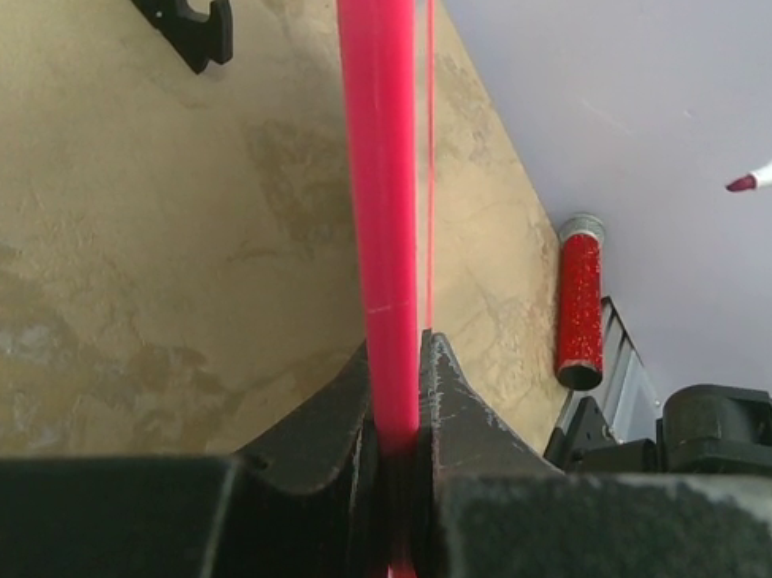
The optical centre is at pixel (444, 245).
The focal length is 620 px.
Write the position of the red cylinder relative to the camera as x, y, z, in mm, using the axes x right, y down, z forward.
(135, 38, 612)

